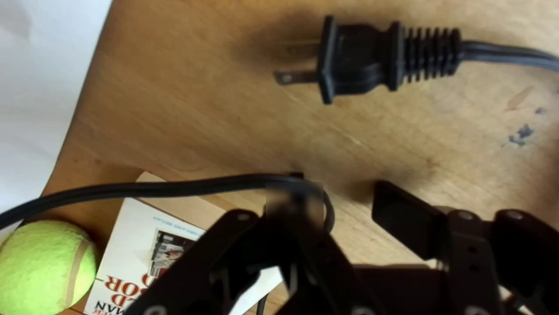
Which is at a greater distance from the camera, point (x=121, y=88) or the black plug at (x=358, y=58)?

Point (x=121, y=88).

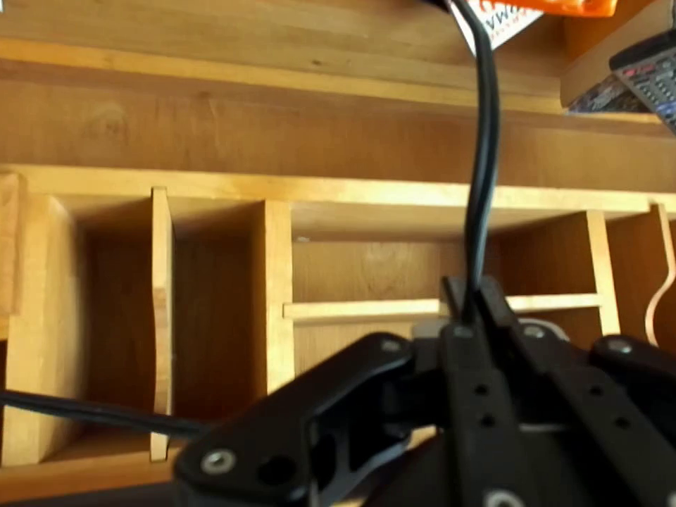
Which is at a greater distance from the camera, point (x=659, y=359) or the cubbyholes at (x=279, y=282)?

The cubbyholes at (x=279, y=282).

